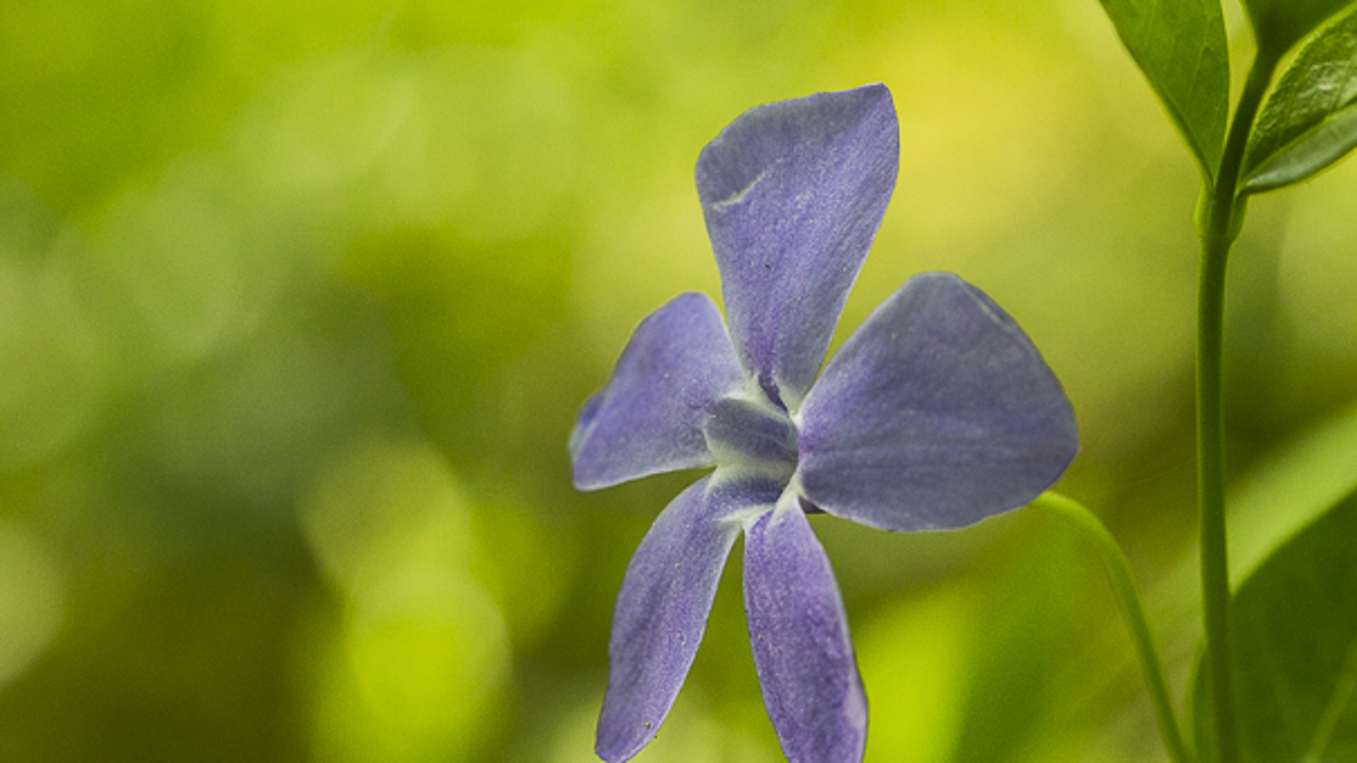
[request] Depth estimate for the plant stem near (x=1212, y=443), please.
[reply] approx. 5.9 cm
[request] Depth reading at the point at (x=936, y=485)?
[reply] approx. 5.4 cm
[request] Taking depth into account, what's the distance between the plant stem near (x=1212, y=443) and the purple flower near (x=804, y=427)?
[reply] approx. 1.6 cm
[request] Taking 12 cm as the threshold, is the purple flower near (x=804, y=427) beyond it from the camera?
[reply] no
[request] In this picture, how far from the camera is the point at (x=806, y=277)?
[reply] approx. 6.3 cm
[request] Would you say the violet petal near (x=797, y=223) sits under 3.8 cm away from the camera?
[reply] no
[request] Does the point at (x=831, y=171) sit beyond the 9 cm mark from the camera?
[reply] no
